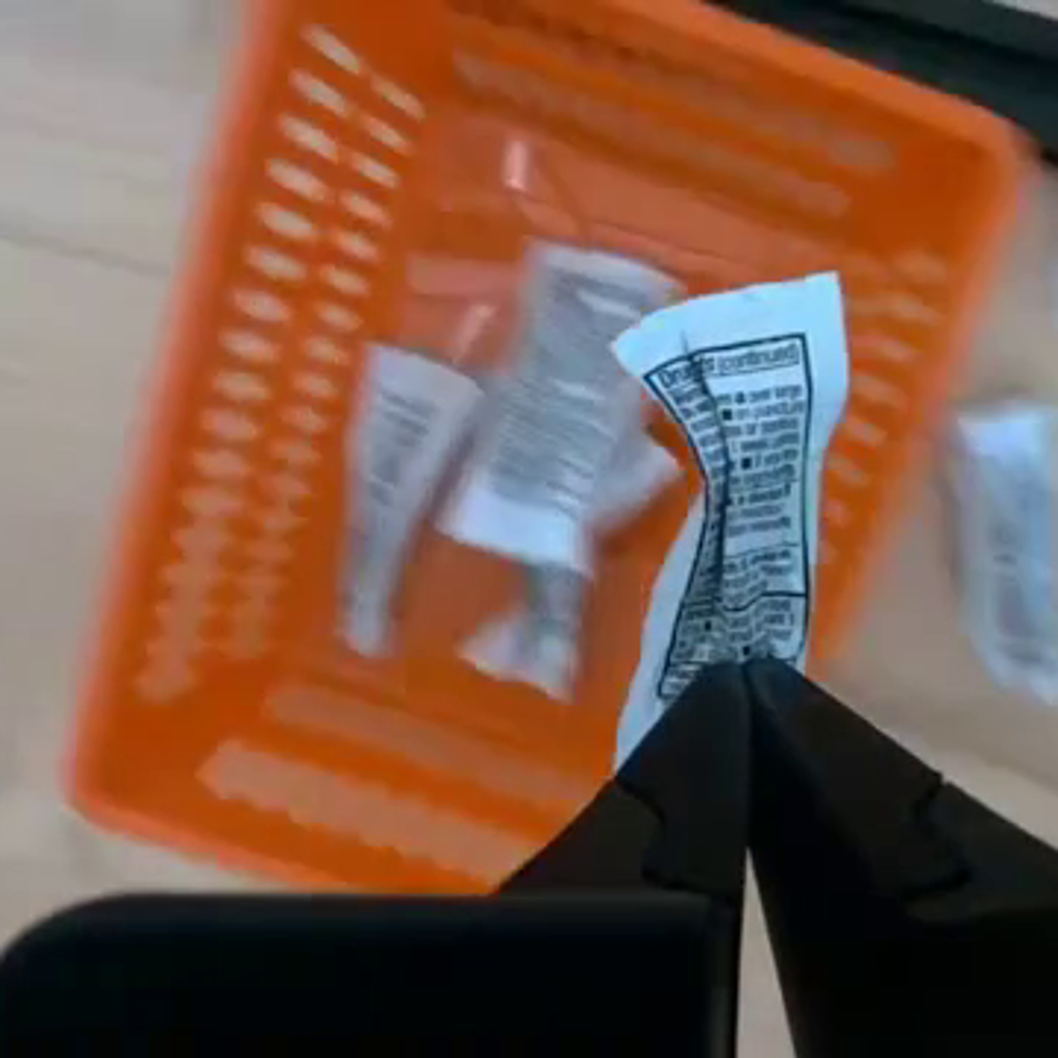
[INFO] the small white packet at (x=1003, y=436) physical width: 2 cm
[INFO] straight-line distance the orange basket at (x=454, y=130) to the small white packet at (x=1003, y=436): 12 cm
[INFO] the orange basket z-depth: 18 cm
